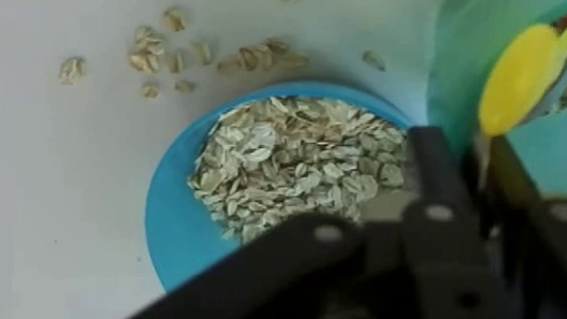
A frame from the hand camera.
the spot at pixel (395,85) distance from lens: 31 centimeters
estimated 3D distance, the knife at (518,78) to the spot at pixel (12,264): 28 centimeters
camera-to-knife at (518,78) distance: 17 centimeters
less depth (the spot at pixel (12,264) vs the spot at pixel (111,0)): the spot at pixel (111,0)
